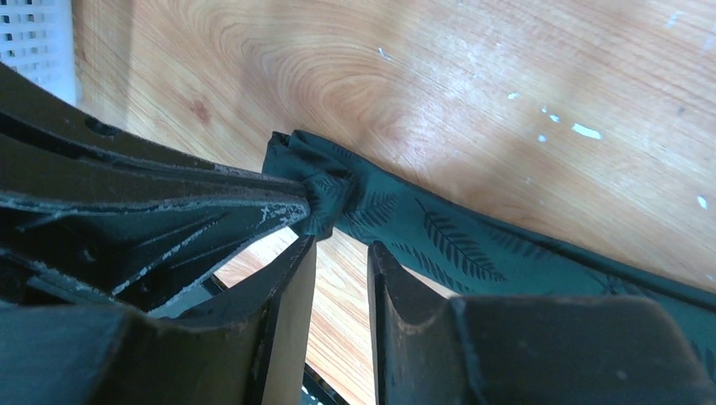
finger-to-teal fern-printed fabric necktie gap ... 57 mm
